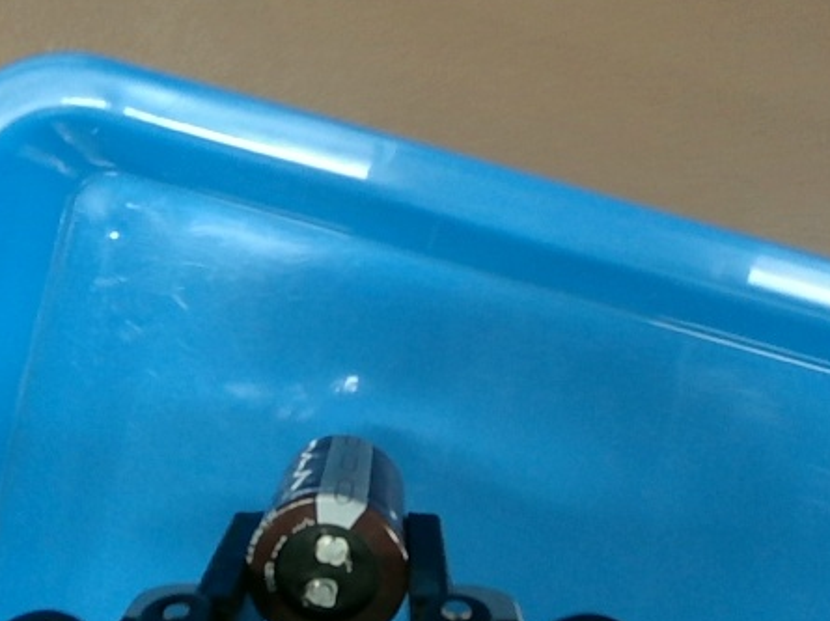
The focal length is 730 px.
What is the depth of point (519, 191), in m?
0.16
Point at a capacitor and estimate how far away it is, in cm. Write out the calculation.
Pixel: (329, 543)
Edge pixels: (249, 547), (404, 536)
Size in pixels = sqrt((404 - 249)^2 + (547 - 536)^2) = 155 px
Real size: about 2.9 cm
Distance = focal length * real size / size in pixels = 730 * 2.9 / 155 = 13.7 cm
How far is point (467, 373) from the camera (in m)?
0.20
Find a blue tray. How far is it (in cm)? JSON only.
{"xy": [677, 427], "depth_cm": 19.5}
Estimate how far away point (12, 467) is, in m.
0.20
